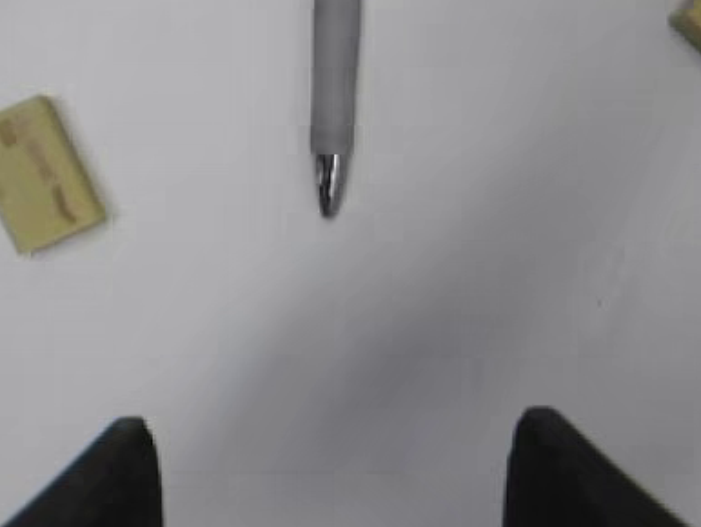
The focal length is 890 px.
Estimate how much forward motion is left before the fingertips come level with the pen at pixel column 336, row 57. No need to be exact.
120 millimetres
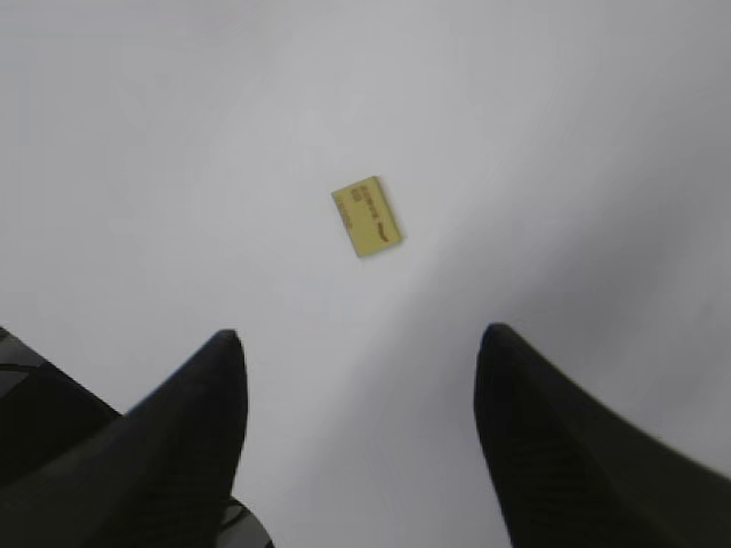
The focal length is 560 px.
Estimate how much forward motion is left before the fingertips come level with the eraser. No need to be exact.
126 millimetres
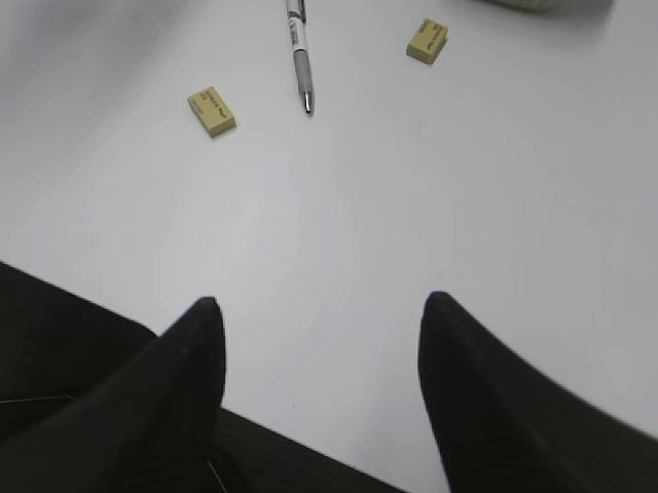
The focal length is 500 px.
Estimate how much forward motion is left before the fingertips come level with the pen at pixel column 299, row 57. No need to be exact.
306 millimetres
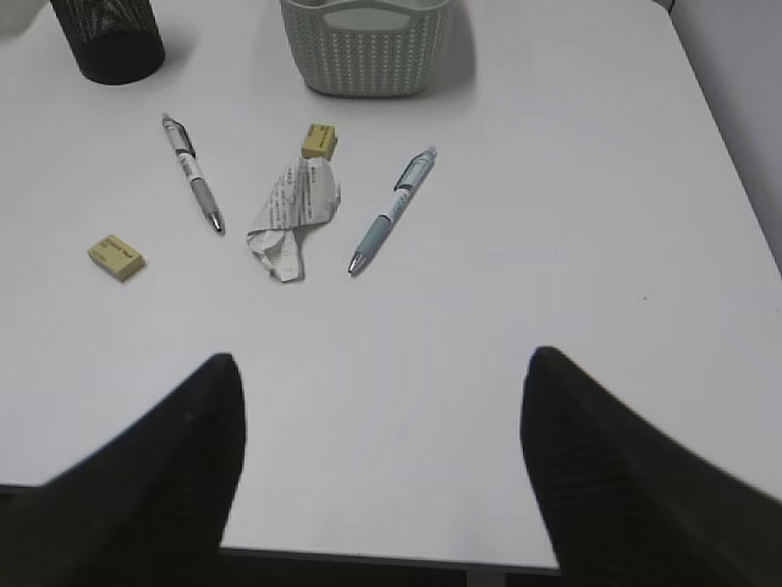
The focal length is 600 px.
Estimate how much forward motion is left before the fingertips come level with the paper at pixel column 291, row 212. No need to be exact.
298 millimetres
